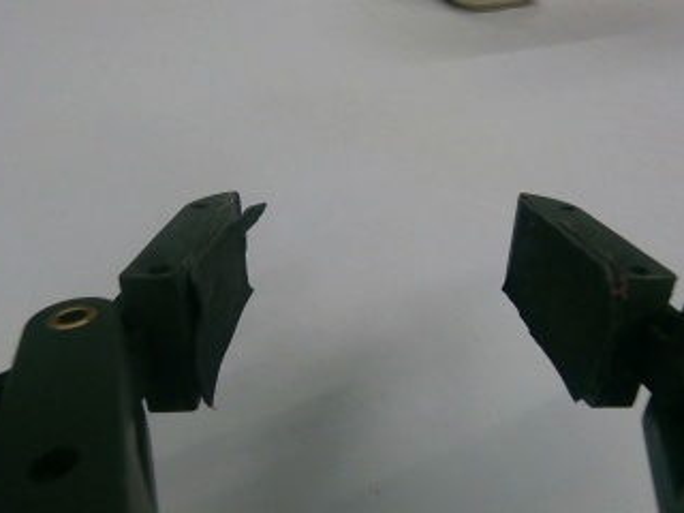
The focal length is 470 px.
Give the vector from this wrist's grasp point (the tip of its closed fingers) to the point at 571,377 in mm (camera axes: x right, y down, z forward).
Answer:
(36, 28, -20)

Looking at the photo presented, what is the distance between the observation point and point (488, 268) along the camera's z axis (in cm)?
16.4

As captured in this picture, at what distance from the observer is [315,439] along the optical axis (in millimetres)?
123

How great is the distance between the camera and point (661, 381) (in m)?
0.072

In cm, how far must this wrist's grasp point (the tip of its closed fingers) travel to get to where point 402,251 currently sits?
6.0

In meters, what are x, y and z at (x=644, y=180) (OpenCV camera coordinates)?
(0.136, -0.034, 0.204)

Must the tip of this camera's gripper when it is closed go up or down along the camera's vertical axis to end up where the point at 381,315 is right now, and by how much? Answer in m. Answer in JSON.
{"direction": "down", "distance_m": 0.023}

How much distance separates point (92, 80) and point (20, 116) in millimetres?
36

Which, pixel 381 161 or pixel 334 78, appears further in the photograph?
pixel 334 78

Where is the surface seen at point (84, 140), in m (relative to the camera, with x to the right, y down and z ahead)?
(-0.104, -0.047, 0.190)

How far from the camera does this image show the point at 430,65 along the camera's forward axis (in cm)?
25.1

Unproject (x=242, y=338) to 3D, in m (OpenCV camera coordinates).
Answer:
(-0.030, 0.025, 0.140)

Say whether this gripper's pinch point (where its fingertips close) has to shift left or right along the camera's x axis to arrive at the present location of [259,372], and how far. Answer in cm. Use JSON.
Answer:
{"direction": "left", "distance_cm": 3.1}

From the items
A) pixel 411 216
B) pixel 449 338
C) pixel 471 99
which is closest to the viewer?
pixel 449 338

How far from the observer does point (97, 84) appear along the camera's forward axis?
0.215m

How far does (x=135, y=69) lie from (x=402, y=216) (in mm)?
151

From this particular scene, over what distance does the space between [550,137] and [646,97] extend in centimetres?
8.3

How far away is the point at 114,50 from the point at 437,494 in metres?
0.244

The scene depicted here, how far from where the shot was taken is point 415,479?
0.388 ft

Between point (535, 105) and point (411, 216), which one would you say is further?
point (535, 105)

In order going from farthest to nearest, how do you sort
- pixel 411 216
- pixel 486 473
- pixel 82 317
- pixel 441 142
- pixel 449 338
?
pixel 441 142 > pixel 411 216 > pixel 449 338 > pixel 486 473 > pixel 82 317

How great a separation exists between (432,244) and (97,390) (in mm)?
128

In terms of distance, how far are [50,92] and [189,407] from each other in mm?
188

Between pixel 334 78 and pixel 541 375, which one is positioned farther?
pixel 334 78

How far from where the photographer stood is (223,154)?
0.625 ft

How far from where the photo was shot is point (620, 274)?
2.91 inches

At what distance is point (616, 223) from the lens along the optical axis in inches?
7.26
